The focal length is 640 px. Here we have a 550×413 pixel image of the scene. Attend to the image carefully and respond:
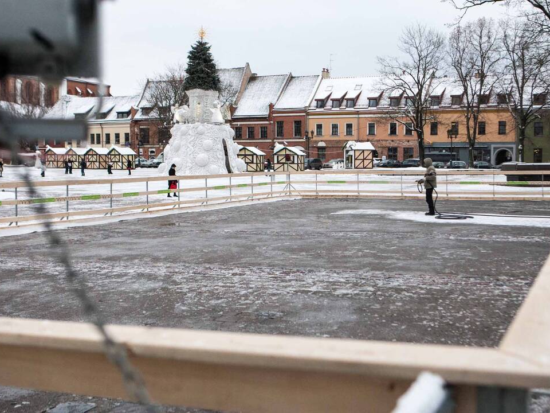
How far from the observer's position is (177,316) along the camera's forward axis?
21.2ft

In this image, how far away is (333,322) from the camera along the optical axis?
6169 millimetres

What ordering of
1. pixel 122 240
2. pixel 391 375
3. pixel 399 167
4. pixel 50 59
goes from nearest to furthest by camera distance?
pixel 50 59, pixel 391 375, pixel 122 240, pixel 399 167

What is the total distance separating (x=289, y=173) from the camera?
28775 millimetres

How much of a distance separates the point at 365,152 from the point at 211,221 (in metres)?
40.3

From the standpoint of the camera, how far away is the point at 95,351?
1603mm

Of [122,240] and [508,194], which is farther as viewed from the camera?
[508,194]

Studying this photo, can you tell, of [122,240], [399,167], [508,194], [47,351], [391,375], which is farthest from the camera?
[399,167]

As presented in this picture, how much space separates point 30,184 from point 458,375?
917mm

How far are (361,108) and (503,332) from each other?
70.2 meters

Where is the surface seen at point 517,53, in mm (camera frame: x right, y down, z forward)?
(18857, -11894, 49217)

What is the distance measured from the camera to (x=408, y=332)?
18.8ft

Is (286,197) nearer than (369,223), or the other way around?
(369,223)

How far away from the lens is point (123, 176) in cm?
5120

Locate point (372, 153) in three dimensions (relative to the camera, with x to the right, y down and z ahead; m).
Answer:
(8.66, -4.70, 56.17)

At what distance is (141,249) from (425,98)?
51.1 meters

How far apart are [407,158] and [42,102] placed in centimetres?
7400

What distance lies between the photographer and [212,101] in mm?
47599

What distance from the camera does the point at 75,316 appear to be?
257 inches

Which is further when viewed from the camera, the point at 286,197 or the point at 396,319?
the point at 286,197

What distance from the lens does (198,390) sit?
5.06 ft

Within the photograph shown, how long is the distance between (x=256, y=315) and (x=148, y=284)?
237cm

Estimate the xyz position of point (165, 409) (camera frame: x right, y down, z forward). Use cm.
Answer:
(-70, 129, 404)
